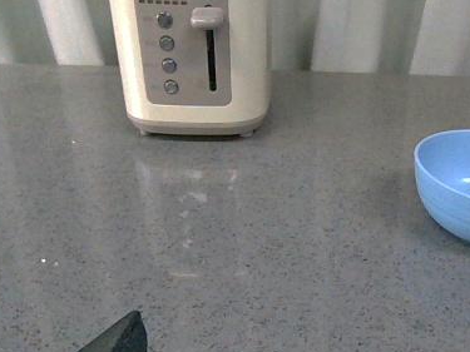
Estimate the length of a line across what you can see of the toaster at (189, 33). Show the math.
True span ≈ 14.7 cm
Endpoints: (114, 33), (268, 33)
Span in pixels = 268 - 114 = 154 px
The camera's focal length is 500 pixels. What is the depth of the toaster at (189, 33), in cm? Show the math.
Distance from the camera = focal length × true span / span in pixels = 500 × 14.7 / 154 = 47.7 cm
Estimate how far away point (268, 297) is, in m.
0.332
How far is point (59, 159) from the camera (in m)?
0.496
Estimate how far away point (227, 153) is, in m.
0.521
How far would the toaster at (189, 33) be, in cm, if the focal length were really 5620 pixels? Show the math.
Distance from the camera = focal length × true span / span in pixels = 5620 × 14.7 / 154 = 536.5 cm
